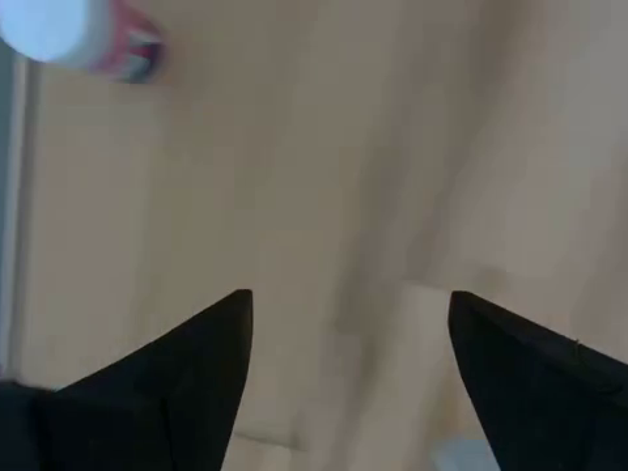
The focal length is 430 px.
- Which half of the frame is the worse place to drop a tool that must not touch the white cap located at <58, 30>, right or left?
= left
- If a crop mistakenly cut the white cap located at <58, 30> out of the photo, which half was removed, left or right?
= left
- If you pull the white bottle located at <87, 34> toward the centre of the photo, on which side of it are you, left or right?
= right
